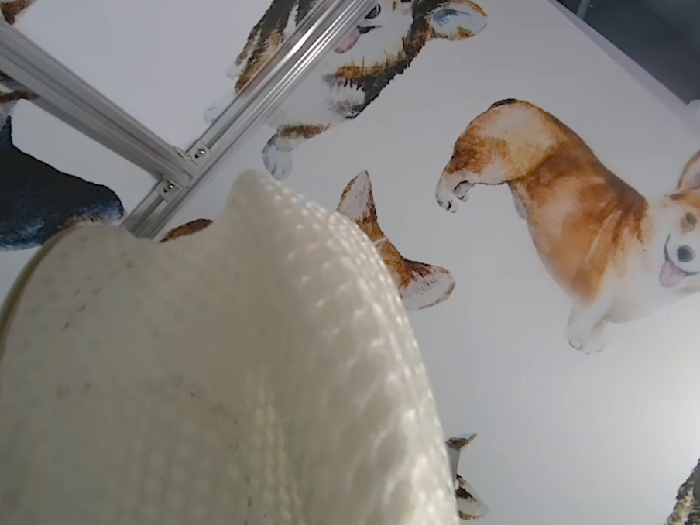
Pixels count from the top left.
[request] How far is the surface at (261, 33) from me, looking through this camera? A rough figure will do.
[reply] 73 centimetres
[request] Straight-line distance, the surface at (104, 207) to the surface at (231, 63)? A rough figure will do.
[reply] 24 centimetres
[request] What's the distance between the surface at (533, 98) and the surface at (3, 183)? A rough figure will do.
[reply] 65 centimetres
